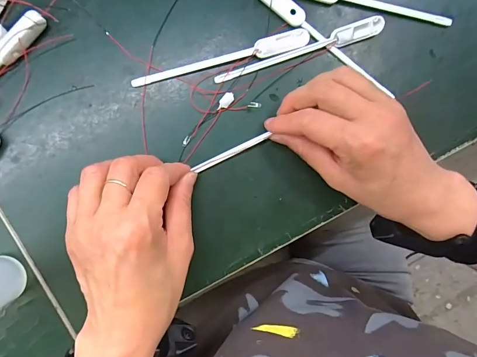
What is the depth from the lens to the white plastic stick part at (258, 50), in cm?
26.6
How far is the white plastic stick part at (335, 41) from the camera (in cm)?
26.9
